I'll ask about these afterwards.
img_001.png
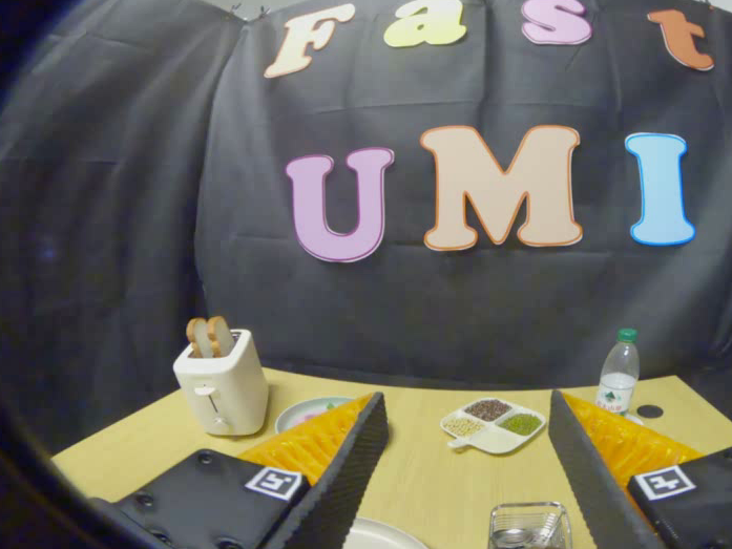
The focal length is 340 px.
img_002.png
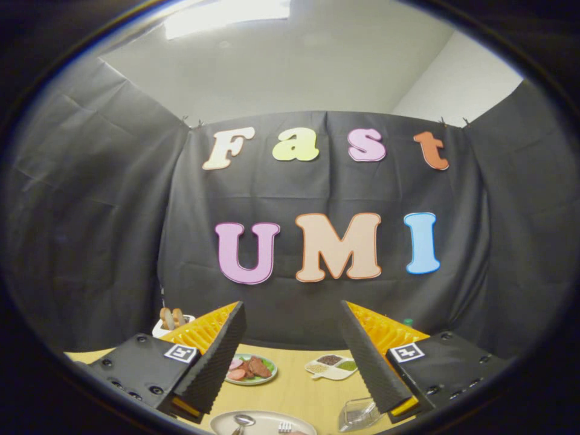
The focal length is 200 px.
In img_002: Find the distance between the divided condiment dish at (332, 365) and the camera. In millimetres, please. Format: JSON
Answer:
{"estimate_mm": 488}
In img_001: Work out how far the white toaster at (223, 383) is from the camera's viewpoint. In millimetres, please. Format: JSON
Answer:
{"estimate_mm": 545}
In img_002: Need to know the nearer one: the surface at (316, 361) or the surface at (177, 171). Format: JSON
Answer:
{"estimate": "surface at (316, 361)"}
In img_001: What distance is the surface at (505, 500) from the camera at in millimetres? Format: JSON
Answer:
{"estimate_mm": 359}
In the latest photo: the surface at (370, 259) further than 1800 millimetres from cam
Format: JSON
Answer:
{"estimate": false}
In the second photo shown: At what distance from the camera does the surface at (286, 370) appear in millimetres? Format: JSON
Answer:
{"estimate_mm": 486}
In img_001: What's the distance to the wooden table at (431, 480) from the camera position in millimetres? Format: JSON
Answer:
{"estimate_mm": 438}
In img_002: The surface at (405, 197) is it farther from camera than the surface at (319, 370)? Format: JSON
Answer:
{"estimate": true}
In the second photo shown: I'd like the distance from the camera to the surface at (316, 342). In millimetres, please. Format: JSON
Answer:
{"estimate_mm": 707}
